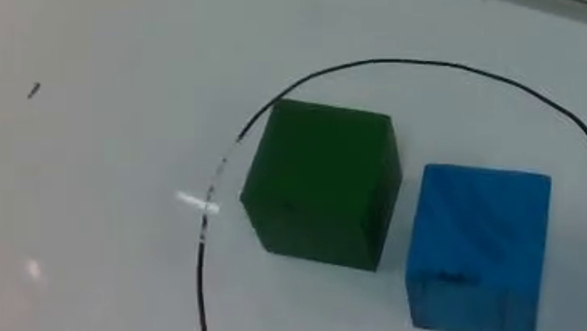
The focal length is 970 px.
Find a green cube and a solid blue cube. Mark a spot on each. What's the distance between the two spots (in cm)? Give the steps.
Green cube: pixel (323, 180), depth: about 38.1 cm
Solid blue cube: pixel (475, 257), depth: about 35.6 cm
Offset in the image plane: about 6.4 cm
Depth offset = 38.1 - 35.6 = 2.5 cm
Straight-line distance = sqrt(offset in the image plane^2 + depth offset^2) = sqrt(6.4^2 + 2.5^2) = 6.9 cm
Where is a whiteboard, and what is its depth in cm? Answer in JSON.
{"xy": [87, 39], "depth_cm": 49.9}
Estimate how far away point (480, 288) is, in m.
0.352
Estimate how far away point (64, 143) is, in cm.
46.6
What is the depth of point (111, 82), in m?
0.483
